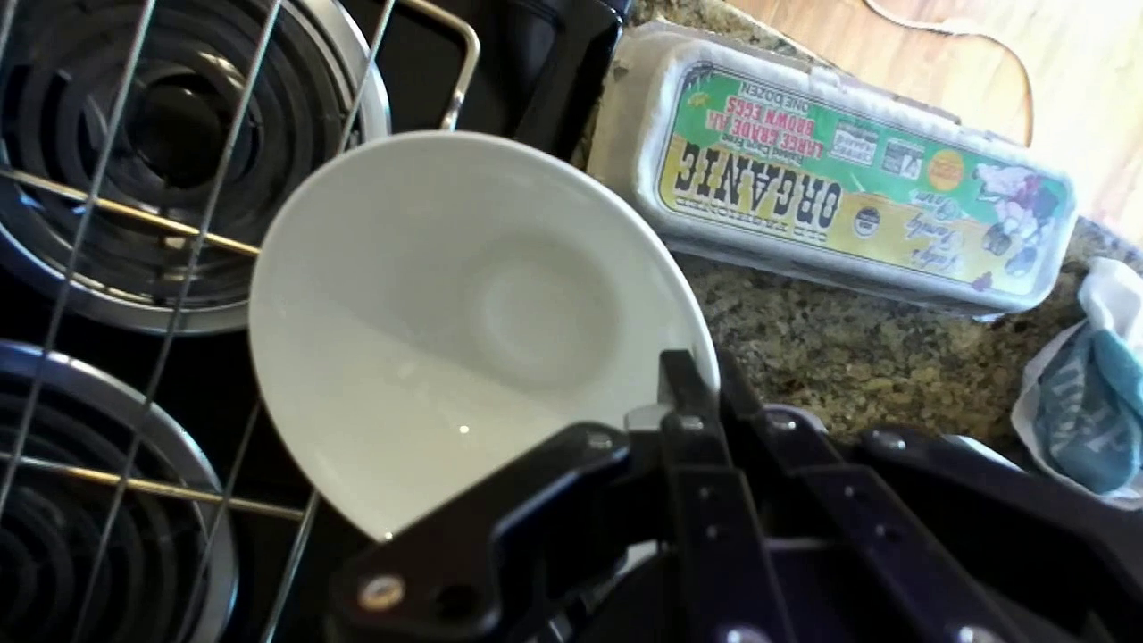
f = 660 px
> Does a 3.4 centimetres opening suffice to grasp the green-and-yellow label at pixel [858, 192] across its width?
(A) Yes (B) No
(B)
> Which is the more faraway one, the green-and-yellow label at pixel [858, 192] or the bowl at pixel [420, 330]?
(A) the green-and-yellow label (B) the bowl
(A)
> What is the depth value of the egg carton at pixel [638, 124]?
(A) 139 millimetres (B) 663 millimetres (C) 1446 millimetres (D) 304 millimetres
(D)
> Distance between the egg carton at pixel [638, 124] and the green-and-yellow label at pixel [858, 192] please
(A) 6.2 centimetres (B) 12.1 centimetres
(B)
